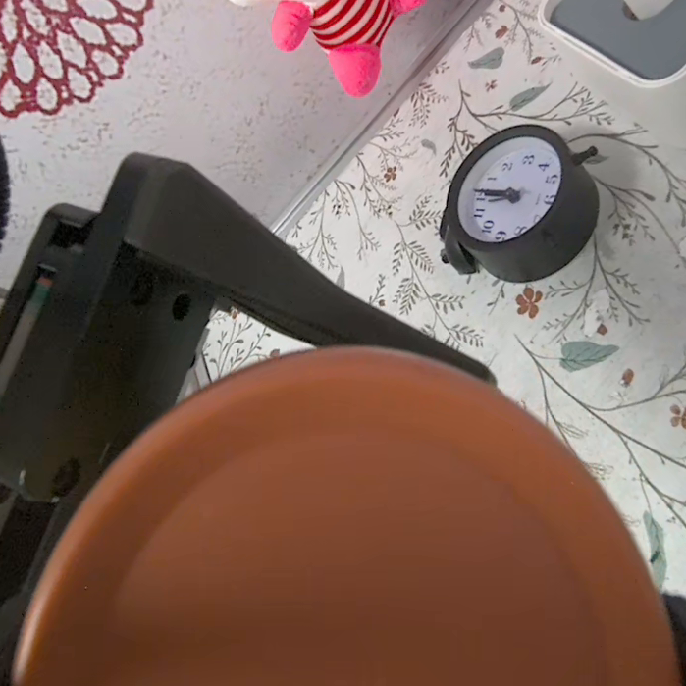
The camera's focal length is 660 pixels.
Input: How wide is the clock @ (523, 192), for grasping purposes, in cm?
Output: 9.4 cm, roughly.
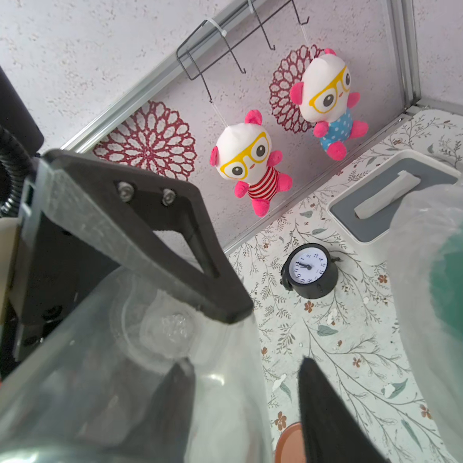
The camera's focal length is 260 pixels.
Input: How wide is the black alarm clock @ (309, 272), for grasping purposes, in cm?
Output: 9.3 cm, roughly.
